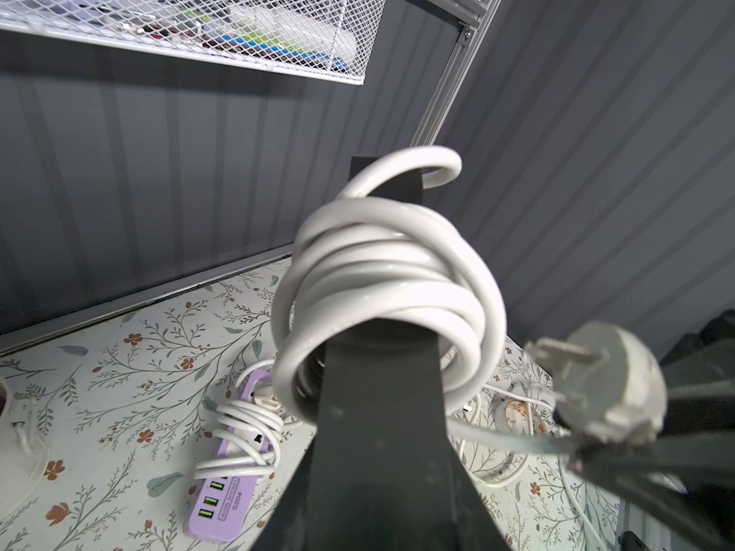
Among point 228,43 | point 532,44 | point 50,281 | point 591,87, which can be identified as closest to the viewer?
point 228,43

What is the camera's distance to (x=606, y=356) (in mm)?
94

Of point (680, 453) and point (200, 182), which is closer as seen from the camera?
point (680, 453)

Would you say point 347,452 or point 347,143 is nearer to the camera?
point 347,452

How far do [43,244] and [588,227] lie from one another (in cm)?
81.5

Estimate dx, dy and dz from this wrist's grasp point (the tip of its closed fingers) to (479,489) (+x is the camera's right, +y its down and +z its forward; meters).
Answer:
(0.162, 0.244, 0.354)

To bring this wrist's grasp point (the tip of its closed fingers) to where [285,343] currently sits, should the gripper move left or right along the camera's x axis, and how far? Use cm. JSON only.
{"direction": "left", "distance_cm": 2.5}

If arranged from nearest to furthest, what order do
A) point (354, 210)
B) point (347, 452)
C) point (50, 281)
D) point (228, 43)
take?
point (347, 452)
point (354, 210)
point (228, 43)
point (50, 281)

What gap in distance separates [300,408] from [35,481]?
1.270ft

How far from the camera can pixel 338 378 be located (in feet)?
0.251

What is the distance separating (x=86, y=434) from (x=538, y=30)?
85.6 centimetres

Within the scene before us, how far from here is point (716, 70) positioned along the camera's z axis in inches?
16.59

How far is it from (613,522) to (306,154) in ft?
2.509

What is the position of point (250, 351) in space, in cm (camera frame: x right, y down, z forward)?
(-17.3, 10.5, 46.5)

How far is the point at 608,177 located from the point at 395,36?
43.1 cm

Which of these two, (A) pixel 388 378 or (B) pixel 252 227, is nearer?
(A) pixel 388 378

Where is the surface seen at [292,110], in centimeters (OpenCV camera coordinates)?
(-11.0, -22.8, 46.0)

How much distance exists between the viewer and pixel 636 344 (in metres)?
0.091

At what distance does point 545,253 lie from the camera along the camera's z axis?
638 millimetres

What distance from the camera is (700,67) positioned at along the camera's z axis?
0.430m

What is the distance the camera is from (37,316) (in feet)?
1.330

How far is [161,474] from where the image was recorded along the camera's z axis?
34.0 centimetres

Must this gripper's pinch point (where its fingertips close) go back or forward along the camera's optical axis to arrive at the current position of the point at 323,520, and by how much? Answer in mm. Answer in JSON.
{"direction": "back", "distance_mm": 36}

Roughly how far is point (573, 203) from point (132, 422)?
29.69 inches

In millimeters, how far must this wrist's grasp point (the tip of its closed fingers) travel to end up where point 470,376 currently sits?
36

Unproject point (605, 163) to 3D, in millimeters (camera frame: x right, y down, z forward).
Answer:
(420, -185, 532)

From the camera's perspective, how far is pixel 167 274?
0.501 meters
